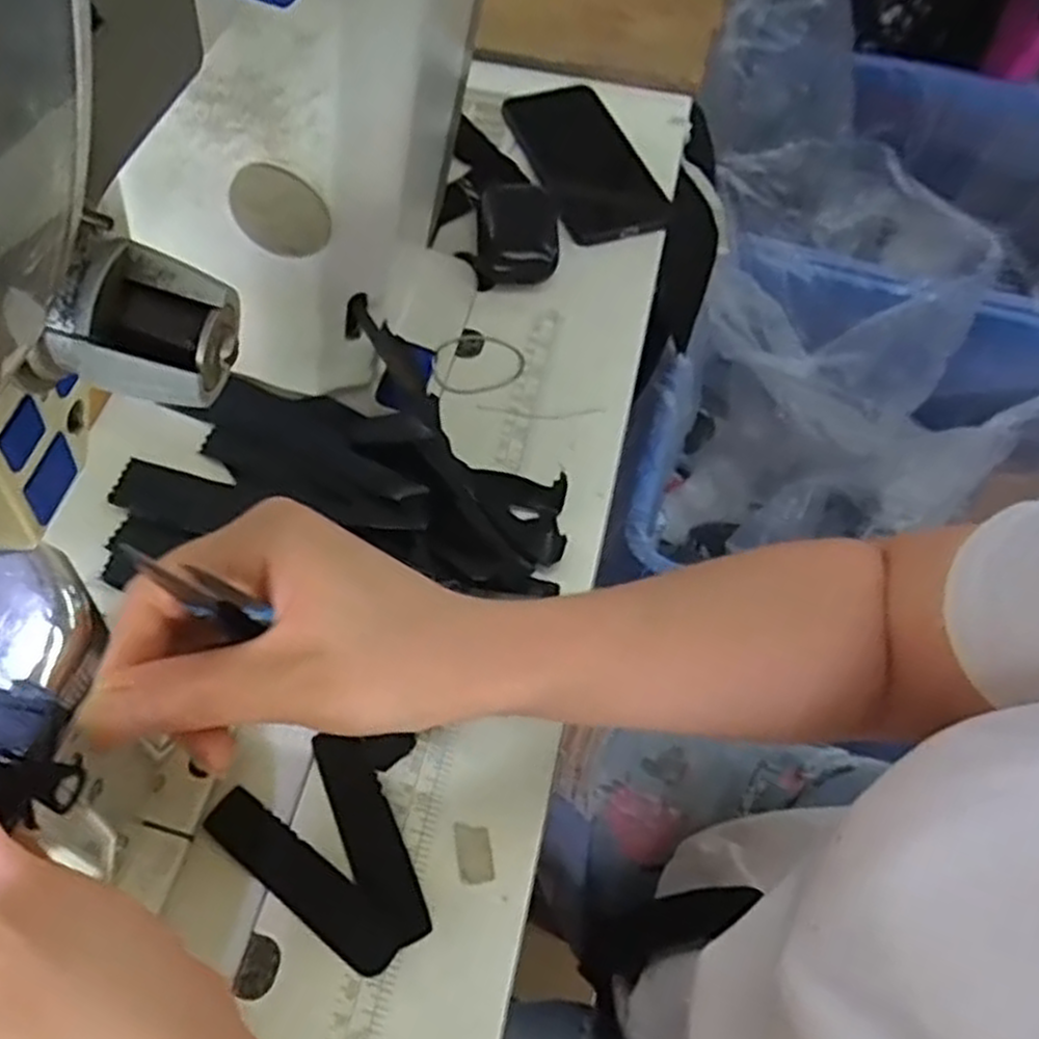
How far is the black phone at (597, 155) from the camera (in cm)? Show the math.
Opposite edges: (545, 91), (629, 237)
Physical size parallel to the image plane ~ 12.6 cm
Size in pixels = sqrt((629 - 545)**2 + (237 - 91)**2) = 168 px
Focal length ~ 820 px
Distance from the camera = focal length * physical size / size in pixels = 820 * 12.6 / 168 = 61.5 cm
